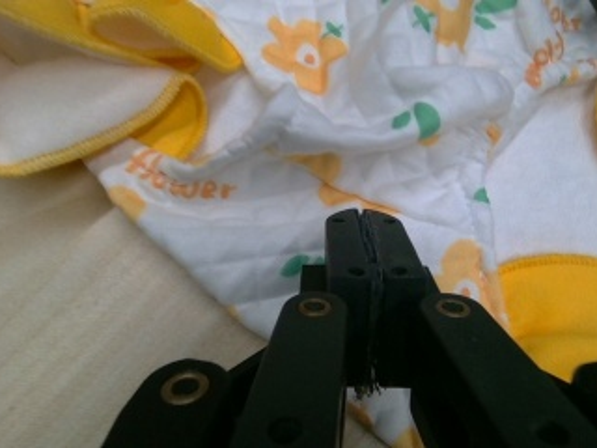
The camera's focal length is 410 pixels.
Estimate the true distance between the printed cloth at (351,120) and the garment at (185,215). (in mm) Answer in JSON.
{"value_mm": 46}

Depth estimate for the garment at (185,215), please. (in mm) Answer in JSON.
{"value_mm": 97}

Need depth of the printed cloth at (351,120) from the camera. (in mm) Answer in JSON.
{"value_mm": 100}

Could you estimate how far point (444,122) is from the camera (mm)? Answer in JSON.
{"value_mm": 95}

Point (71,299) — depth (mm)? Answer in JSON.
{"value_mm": 111}

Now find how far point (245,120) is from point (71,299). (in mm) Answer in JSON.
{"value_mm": 66}

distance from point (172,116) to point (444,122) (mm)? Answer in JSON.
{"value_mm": 66}

